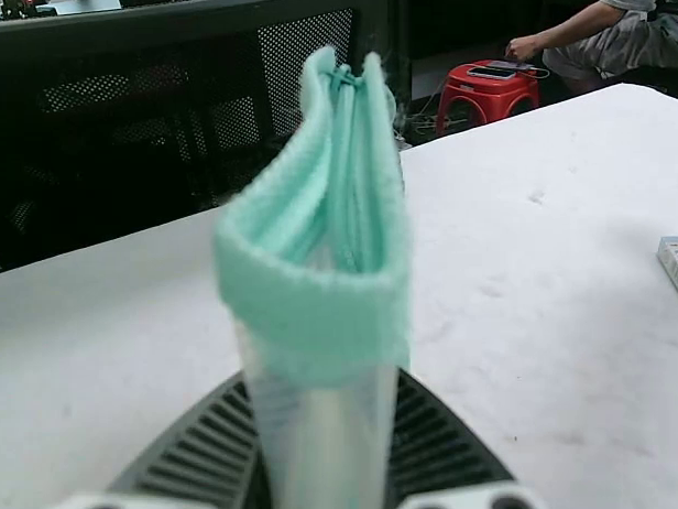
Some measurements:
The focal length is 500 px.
### Does the gap between the lens and the eraser at (676, 266) exceed 800 mm?
(A) Yes
(B) No
B

### Need depth of the spot at (559, 202) from the camera.
(A) 1514 mm
(B) 401 mm
(C) 779 mm
B

### Pick the farther one: the spot at (229, 119) or the spot at (603, 467).
(A) the spot at (603, 467)
(B) the spot at (229, 119)
B

### What is the depth value of the spot at (608, 170)?
(A) 429 mm
(B) 927 mm
(C) 199 mm
(D) 92 mm
A

### From the camera, how far is the spot at (218, 99)?
(A) 507 mm
(B) 715 mm
A

